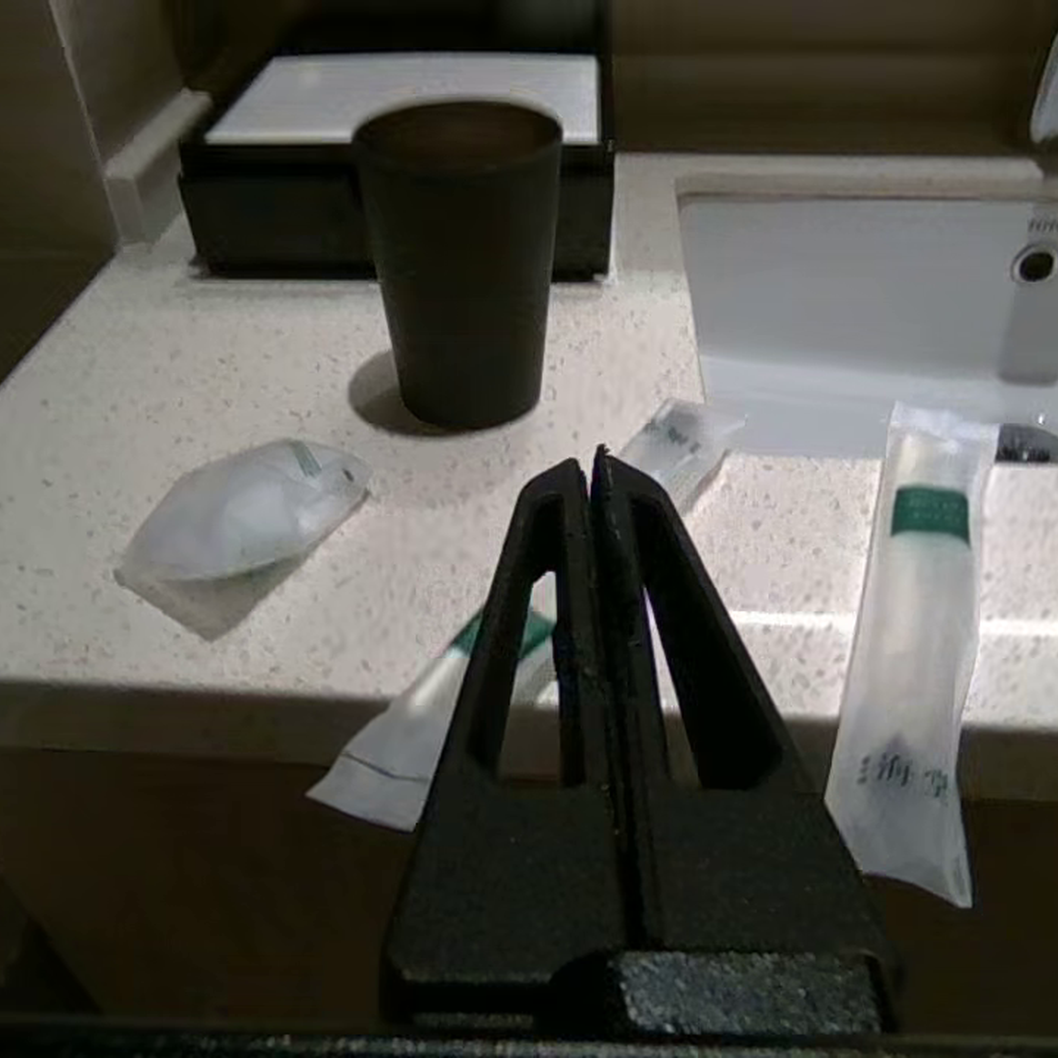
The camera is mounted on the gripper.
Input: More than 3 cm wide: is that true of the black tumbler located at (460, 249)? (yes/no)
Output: yes
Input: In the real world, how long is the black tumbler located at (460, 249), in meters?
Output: approximately 0.125 m
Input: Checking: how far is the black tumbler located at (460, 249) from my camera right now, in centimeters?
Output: approximately 33.2 cm
